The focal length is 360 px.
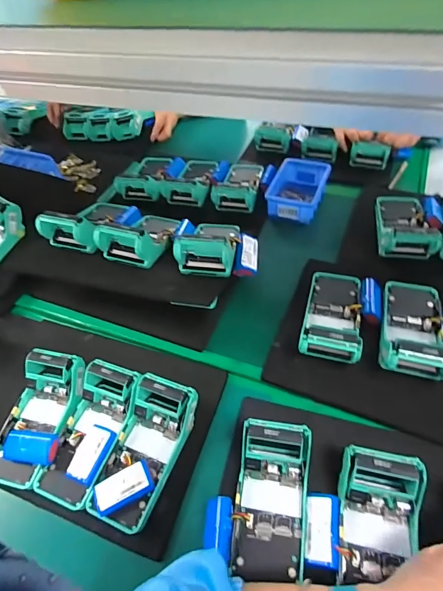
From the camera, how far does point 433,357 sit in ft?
1.428

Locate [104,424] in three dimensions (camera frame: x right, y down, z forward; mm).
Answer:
(-158, 175, 478)

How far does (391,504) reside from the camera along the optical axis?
0.378 meters

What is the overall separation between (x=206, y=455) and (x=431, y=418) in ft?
0.953

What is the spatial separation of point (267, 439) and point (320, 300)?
0.253 m

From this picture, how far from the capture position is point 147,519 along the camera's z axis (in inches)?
15.71

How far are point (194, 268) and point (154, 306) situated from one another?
0.141 metres

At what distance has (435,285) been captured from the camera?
0.582m

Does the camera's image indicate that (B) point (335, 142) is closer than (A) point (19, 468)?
No

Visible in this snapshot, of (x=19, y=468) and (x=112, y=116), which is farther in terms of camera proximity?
(x=112, y=116)

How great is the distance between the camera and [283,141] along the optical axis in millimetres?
900

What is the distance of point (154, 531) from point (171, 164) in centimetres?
73.0

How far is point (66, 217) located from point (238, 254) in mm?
268

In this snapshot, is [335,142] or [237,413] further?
[335,142]

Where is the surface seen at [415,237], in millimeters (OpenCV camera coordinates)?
(303, -89, 580)

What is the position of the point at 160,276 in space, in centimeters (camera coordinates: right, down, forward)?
(-9.3, -2.9, 55.1)

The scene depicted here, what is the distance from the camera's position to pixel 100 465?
42.8cm

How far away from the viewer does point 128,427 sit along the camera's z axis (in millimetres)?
463

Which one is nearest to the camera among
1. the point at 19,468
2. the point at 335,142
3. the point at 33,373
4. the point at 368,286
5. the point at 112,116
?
the point at 19,468

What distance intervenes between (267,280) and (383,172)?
0.437 m

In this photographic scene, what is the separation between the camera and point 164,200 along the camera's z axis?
0.793m

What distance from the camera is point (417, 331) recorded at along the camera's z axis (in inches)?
20.58

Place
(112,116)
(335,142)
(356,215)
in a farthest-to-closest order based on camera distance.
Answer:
(112,116)
(335,142)
(356,215)
